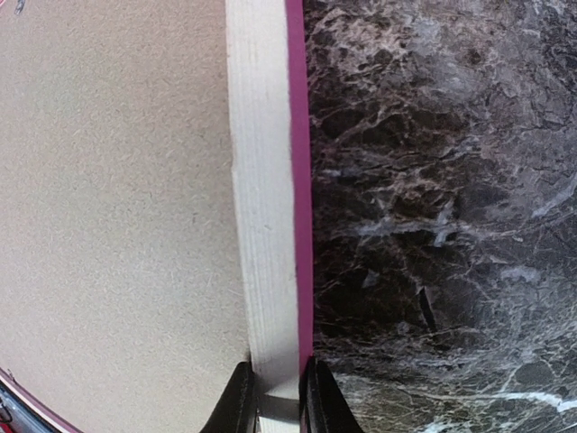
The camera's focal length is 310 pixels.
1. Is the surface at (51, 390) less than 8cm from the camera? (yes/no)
No.
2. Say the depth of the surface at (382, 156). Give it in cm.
7.7cm.
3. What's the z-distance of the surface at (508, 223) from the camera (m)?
0.070m.
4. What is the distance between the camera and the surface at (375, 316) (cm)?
8.9cm.
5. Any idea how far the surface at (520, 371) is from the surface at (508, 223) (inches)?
2.3in.
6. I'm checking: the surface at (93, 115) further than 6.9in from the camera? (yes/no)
No.
